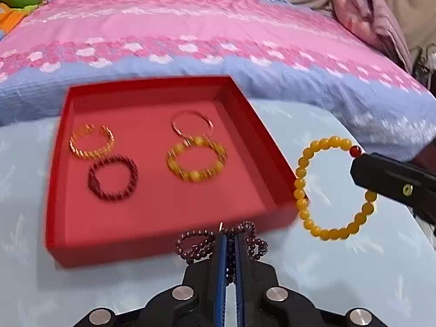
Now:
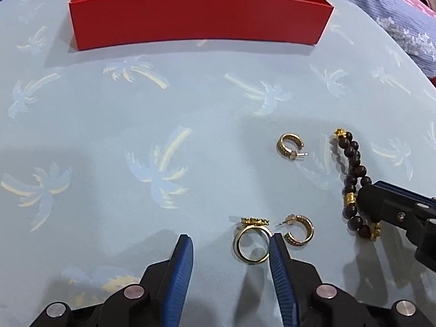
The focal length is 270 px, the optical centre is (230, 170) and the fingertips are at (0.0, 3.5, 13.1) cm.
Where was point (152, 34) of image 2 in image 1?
[133, 257]
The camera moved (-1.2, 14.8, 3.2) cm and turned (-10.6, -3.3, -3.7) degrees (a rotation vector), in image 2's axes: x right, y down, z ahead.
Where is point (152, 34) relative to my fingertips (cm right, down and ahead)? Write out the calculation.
Match in image 1: (133, 257)
Lens distortion: too large to triangulate
Depth by eye ≈ 20.5 cm
Right of the camera ≈ -6.7 cm
Down from the camera ≈ -11.8 cm
Offset = (right, down, depth) - fingertips = (-6.7, -11.8, 20.5) - (0.0, 3.5, 13.1) = (-6.7, -15.3, 7.4) cm
Between the fingers? no
